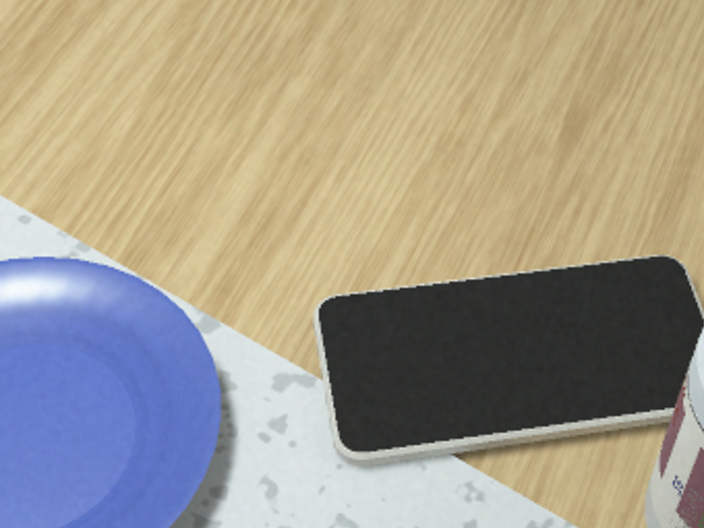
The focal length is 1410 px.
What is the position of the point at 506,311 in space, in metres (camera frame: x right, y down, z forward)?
(0.062, 0.019, 0.570)

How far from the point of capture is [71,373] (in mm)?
556

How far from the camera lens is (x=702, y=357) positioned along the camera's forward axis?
447 millimetres

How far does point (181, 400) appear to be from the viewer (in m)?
0.539

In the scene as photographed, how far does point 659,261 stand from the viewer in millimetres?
586

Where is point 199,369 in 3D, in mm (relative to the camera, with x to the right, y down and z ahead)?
(-57, 40, 543)

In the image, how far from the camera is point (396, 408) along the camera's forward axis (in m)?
0.542

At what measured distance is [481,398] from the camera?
0.545 meters

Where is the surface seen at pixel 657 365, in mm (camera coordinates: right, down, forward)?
(121, 40, 555)

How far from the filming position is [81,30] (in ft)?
2.233

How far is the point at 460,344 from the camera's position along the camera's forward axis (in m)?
0.560

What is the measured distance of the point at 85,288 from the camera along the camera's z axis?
0.568 meters

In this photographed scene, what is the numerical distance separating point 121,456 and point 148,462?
13 millimetres
